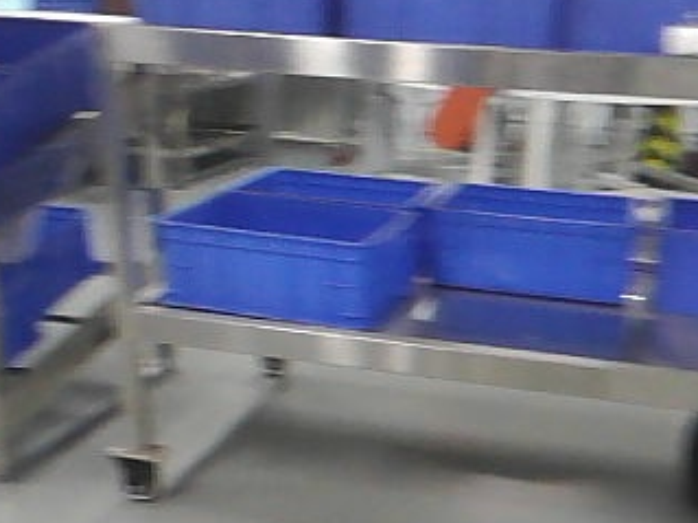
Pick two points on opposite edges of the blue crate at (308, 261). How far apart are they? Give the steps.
Actual span ≈ 47.4 cm
Endpoints: (160, 243), (412, 274)
Span in the image = sqrt((412 - 160)^2 + (274 - 243)^2) = 254 px
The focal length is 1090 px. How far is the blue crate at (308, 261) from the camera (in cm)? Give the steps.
Depth = focal length * actual span / span in the image = 1090 * 47.4 / 254 = 203.4 cm
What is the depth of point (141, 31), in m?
1.746
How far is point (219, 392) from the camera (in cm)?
255.0
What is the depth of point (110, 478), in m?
2.149
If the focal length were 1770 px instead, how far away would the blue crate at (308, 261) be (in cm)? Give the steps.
Depth = focal length * actual span / span in the image = 1770 * 47.4 / 254 = 330.3 cm
